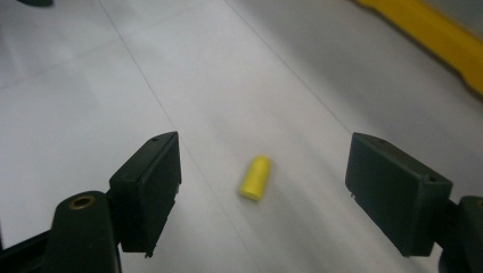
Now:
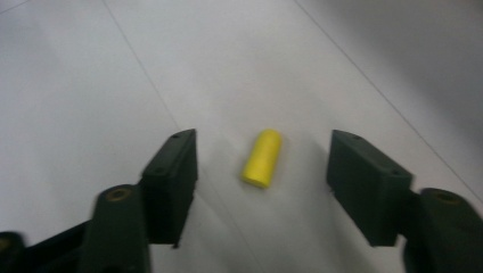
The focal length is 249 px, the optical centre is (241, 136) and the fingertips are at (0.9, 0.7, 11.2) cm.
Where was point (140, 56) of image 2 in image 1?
[161, 99]
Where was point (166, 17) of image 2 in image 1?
[181, 70]
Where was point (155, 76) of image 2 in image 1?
[172, 115]
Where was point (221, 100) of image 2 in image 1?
[224, 133]
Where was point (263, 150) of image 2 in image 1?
[256, 170]
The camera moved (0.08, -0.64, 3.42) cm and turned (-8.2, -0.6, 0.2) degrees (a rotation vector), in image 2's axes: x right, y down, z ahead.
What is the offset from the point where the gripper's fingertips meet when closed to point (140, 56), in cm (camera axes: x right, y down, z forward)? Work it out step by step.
In image 1: (161, 99)
Lens distortion: small
Corrected for the turn = (161, 99) rotated by (8.2, 0.6, -0.2) degrees = (161, 62)
Shift in x = 161 - 140 = 21 px
Pixels from centre = 161 - 241 = -80 px
Depth = (focal length * move right - pixels from centre * move ahead) / shift = (249 * 0.08 - (-80) * 3.42) / 21 = (19.92 - (-273.6)) / 21 = 293.52 / 21 = 14.0 cm
Right of the camera = (x - centre x) * depth / focal length = (140 - 241) * 14.0 / 249 = -5.7 cm
Down from the camera = (y - centre y) * depth / focal length = (56 - 136) * 14.0 / 249 = -4.5 cm
Offset = (right, down, depth) - fingertips = (-5.7, -4.5, 14.0) - (0.9, 0.7, 11.2) = (-6.6, -5.2, 2.8) cm
Between the fingers? no
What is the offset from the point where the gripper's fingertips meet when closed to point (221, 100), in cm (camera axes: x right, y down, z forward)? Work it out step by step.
In image 1: (224, 133)
Lens distortion: small
Corrected for the turn = (224, 133) rotated by (8.2, 0.6, -0.2) degrees = (226, 97)
Shift in x = 226 - 221 = 5 px, too small to triangulate
Depth: about 12.3 cm
Right of the camera = (x - centre x) * depth / focal length = (221 - 241) * 12.3 / 249 = -1.0 cm
Down from the camera = (y - centre y) * depth / focal length = (100 - 136) * 12.3 / 249 = -1.8 cm
Offset = (right, down, depth) - fingertips = (-1.0, -1.8, 12.3) - (0.9, 0.7, 11.2) = (-1.9, -2.5, 1.1) cm
Between the fingers? no
